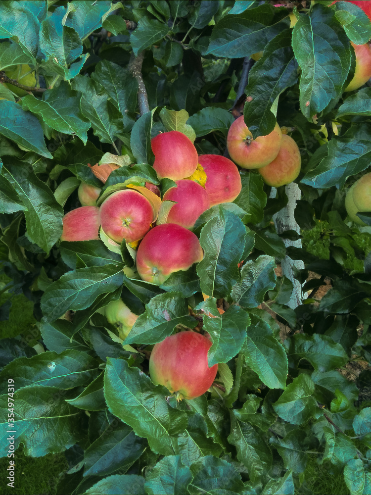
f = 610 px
[INFO] shallower of the tree branch at (141, 82) and the ripe red apple at (183, 365): The ripe red apple
[INFO] camera depth of the green leaf at (320, 55): 614 millimetres
[INFO] relative depth pixel (163, 81) wrt pixel (229, 347): 489 millimetres
[INFO] depth of pixel (88, 194): 706 millimetres
[INFO] distance from camera to pixel (38, 187): 658 millimetres
